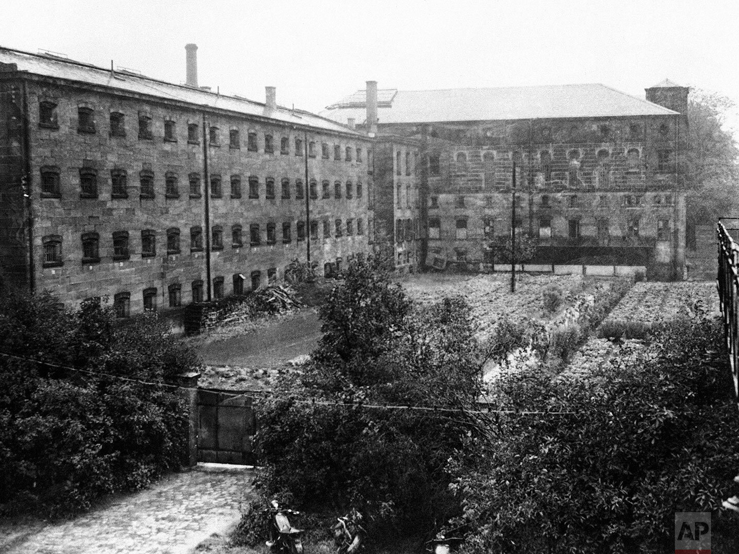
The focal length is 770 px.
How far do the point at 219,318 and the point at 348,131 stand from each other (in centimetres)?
1944

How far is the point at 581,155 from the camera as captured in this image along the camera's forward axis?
53633 millimetres

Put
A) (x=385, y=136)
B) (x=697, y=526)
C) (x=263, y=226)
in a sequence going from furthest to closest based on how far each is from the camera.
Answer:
(x=385, y=136), (x=263, y=226), (x=697, y=526)

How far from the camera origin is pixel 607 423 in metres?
11.8

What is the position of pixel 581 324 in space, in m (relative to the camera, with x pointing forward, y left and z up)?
(29.01, -7.96, -1.77)

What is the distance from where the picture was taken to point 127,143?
2802 cm

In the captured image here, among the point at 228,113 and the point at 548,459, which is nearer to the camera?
the point at 548,459

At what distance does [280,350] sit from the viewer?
27.3m

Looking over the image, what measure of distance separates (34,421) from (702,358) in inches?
504

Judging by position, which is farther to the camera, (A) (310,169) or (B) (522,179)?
(B) (522,179)

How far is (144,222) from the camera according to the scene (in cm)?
2891

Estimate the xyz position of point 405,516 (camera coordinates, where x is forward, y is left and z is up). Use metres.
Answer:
(14.67, -0.68, -4.56)

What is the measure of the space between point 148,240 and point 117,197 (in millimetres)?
2297

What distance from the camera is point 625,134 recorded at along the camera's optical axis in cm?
5236

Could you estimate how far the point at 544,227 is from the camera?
54.4 metres

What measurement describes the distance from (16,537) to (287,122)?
87.4 ft

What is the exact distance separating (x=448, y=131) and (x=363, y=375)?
41980 mm

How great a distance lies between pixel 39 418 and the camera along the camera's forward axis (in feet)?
52.1

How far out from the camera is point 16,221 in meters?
23.8

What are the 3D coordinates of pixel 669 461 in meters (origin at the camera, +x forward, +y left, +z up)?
(11.27, -4.38, -2.69)

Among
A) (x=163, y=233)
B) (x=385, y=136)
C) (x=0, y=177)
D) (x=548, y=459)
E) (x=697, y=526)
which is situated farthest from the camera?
(x=385, y=136)

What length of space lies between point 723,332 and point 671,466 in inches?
105
